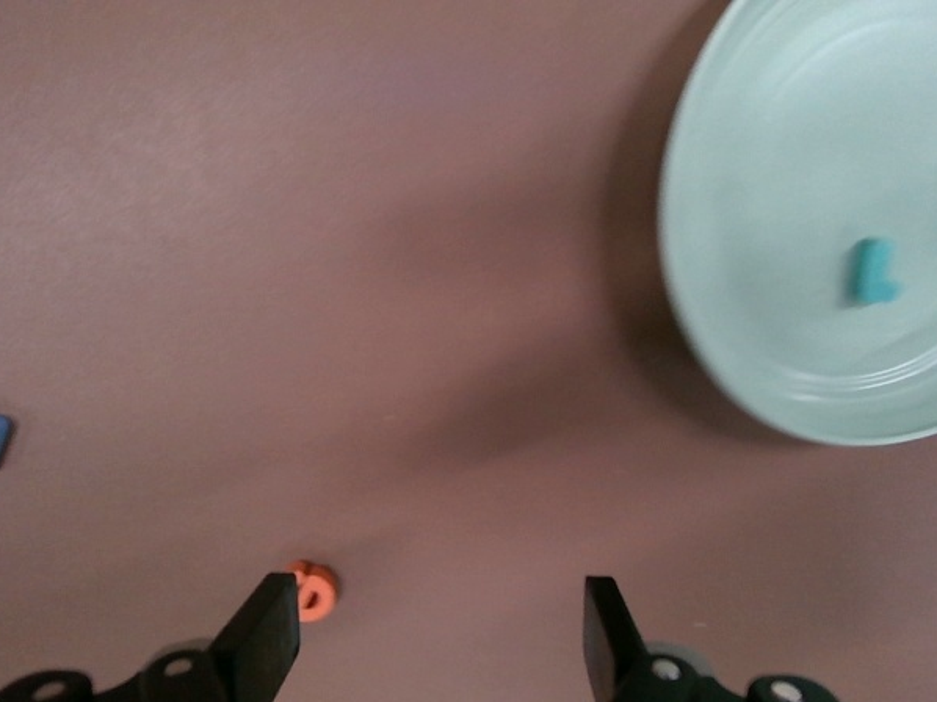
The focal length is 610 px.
The gripper needs to line up with the pale green plate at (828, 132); what side-to-side move does that take? (in mm) Use signs: + is right.
141
Would the gripper still be short of the pale green plate after advancing 140 millimetres in the direction it points? Yes or no?
No
on the wrist cam picture how far up or down is the pale green plate from where the fingers aim
(in mm) Use signs: + is down.
-144
